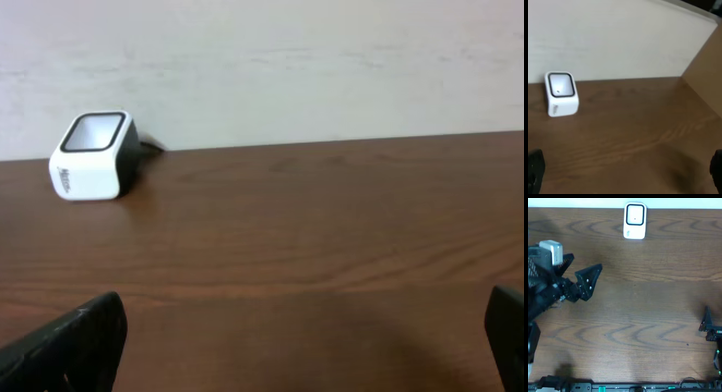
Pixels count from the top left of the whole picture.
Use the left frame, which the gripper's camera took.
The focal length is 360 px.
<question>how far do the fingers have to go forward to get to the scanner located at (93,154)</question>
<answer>Around 35.2 cm.</answer>
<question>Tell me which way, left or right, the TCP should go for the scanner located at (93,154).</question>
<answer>Left.</answer>
